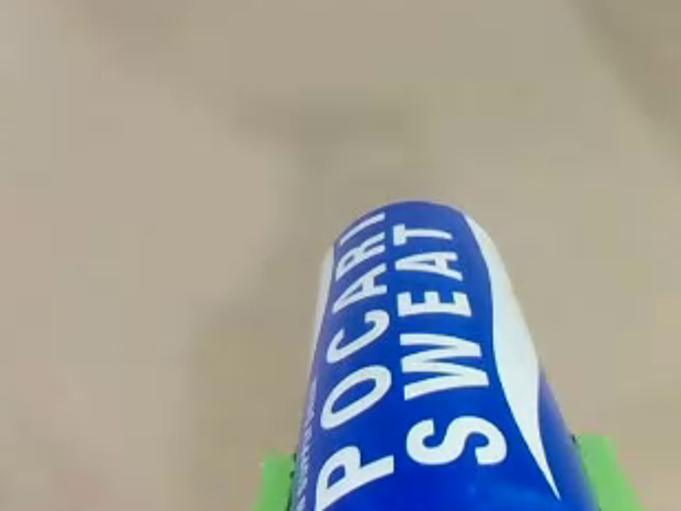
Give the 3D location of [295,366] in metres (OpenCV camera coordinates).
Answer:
(-0.022, 0.053, 0.381)

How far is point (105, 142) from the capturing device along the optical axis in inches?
14.74

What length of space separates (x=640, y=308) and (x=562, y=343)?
0.147 feet

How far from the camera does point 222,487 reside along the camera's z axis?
0.38m

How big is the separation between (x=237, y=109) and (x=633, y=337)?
0.23m

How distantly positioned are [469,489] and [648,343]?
320 millimetres

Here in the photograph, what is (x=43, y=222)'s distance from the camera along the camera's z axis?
1.228 feet

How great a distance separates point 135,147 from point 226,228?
2.33 inches

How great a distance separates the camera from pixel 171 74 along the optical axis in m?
0.38

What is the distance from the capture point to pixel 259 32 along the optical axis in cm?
37.6

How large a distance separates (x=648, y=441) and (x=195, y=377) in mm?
232

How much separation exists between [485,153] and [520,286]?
2.63 inches

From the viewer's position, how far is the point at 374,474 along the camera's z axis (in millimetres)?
108

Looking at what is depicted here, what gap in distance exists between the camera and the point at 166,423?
37.9cm

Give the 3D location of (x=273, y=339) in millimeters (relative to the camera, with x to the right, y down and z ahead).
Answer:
(-32, 40, 380)

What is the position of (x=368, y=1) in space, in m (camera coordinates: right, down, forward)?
(0.012, -0.123, 0.378)

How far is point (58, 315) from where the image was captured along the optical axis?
376mm

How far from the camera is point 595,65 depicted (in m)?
0.38
